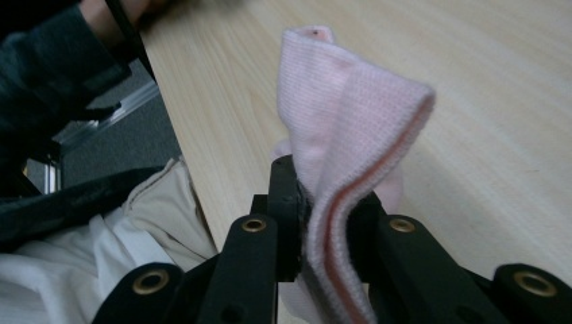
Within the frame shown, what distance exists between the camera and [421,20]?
0.201 metres

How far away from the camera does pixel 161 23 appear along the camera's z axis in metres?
0.312

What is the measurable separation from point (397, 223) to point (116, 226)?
277mm

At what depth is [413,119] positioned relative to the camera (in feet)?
0.210

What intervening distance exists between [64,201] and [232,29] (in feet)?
0.747

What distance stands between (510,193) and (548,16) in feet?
0.377

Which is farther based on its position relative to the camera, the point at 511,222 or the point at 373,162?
the point at 511,222

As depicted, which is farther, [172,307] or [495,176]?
[495,176]

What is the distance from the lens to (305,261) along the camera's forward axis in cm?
8.2

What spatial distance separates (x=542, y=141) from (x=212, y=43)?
25.0cm

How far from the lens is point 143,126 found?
1290mm

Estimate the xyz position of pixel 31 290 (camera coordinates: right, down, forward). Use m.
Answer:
(-0.200, 0.102, 0.230)

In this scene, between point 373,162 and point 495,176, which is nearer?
point 373,162

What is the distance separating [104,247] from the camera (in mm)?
261

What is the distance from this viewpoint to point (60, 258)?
25.4 cm

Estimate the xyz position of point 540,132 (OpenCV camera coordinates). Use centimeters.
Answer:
(12.9, -1.5, 14.7)

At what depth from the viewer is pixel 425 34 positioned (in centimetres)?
19.5
